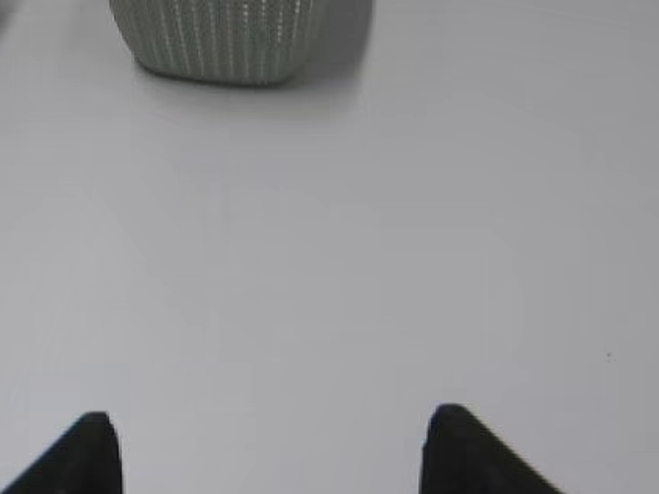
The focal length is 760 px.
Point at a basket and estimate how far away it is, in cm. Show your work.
Pixel: (191, 28)
Edge pixels: (117, 24), (320, 24)
Apparent size = 320 - 117 = 203 px
Real size: about 12.8 cm
Depth = focal length * real size / apparent size = 760 * 12.8 / 203 = 47.9 cm
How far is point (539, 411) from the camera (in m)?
0.376
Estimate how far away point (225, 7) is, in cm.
45.4
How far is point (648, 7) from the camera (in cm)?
56.7
